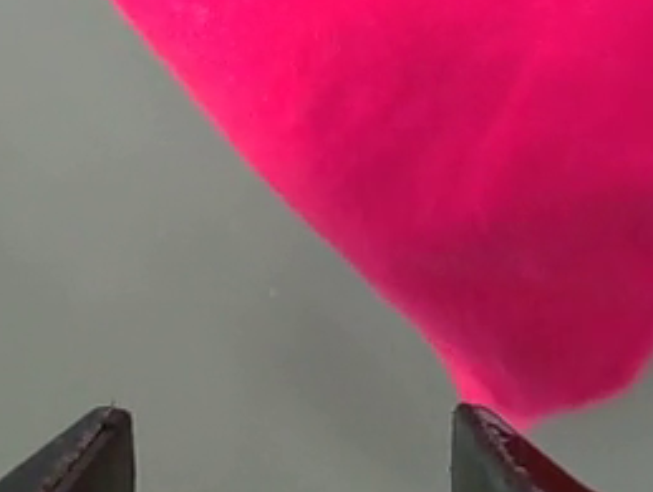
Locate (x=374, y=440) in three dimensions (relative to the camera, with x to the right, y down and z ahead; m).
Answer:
(0.010, 0.040, 0.199)

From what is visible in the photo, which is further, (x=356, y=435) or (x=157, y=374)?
(x=157, y=374)

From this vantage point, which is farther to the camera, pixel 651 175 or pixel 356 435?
pixel 356 435

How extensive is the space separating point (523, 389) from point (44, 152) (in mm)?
138

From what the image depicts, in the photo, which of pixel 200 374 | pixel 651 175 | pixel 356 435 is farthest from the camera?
pixel 200 374

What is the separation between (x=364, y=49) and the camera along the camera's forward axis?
14.9cm

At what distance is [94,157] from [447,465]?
0.11 metres

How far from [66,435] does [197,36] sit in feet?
0.23

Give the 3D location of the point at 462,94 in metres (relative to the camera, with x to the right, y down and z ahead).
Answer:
(0.019, -0.021, 0.142)

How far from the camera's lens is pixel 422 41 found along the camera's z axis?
14.5 centimetres

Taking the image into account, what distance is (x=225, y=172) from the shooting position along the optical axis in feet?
0.68

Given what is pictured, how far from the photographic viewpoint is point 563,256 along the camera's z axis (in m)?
0.14

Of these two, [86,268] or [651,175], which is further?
[86,268]

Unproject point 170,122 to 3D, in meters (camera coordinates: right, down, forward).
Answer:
(-0.034, -0.026, 0.212)

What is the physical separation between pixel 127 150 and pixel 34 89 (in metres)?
0.03

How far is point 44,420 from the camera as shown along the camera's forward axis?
0.26 meters

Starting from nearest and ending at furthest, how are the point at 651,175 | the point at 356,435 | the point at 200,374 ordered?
1. the point at 651,175
2. the point at 356,435
3. the point at 200,374

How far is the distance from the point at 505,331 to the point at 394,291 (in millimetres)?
21

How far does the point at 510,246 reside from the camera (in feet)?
0.46

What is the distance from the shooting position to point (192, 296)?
219 mm

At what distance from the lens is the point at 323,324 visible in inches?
7.87

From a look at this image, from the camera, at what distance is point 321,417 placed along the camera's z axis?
0.20m

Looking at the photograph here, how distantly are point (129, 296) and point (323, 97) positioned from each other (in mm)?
96
